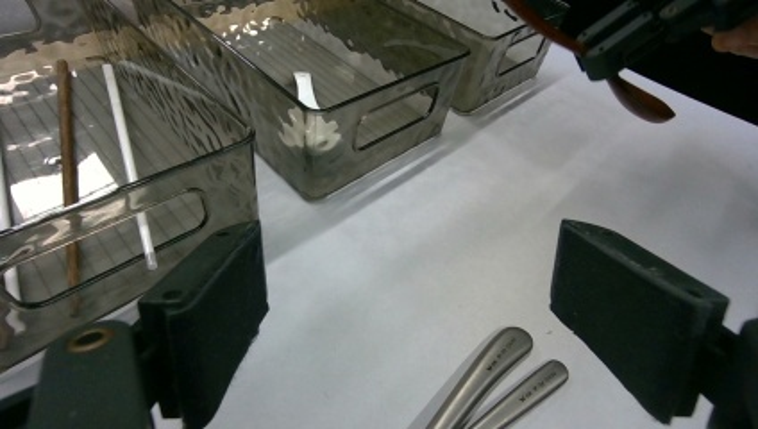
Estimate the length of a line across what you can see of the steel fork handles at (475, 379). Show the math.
Actual span ≈ 1.6 cm
Edge pixels: (465, 370), (489, 391)
Apparent span = √((489 − 465)² + (391 − 370)²) = 32 px
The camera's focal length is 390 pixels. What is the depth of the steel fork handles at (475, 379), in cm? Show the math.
Depth = focal length × actual span ÷ apparent span = 390 × 1.6 ÷ 32 = 19.5 cm
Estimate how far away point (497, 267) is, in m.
0.26
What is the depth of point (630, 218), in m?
0.31
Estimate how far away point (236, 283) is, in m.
0.08
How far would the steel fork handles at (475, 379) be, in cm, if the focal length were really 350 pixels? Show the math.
Depth = focal length × actual span ÷ apparent span = 350 × 1.6 ÷ 32 = 17.5 cm
